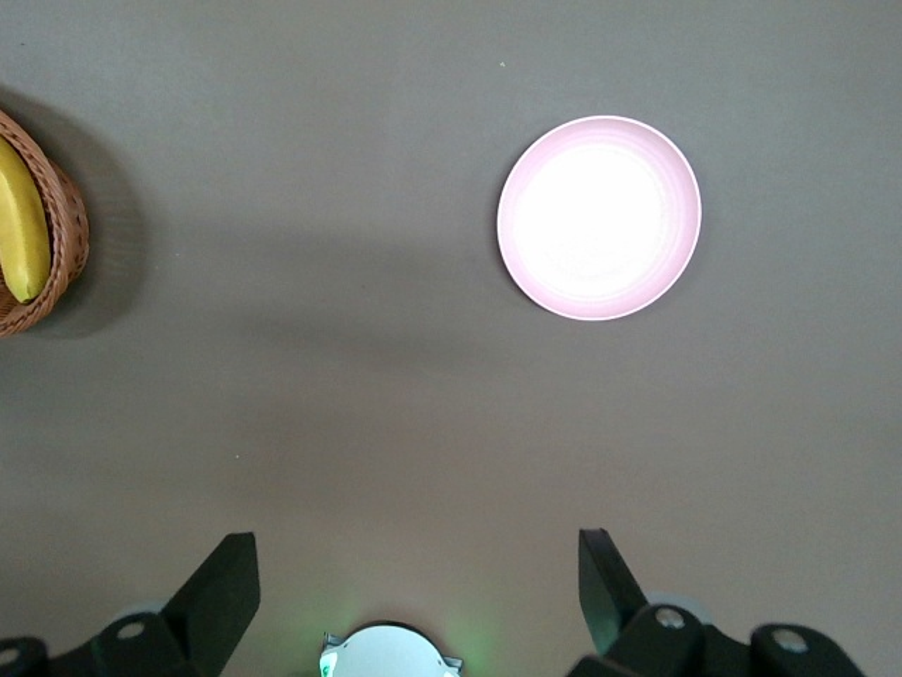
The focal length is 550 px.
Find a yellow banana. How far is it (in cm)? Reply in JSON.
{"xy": [19, 224], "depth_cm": 54.1}
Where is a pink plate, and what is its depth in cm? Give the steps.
Position in the image: (599, 216)
Opposite edges: (496, 218), (701, 218)
Apparent size = 701 - 496 = 205 px
Real size ≈ 20.1 cm
Depth = focal length · real size / apparent size = 550 · 20.1 / 205 = 53.9 cm
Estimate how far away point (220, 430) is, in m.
0.65
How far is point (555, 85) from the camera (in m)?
0.52
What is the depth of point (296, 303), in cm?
60.2
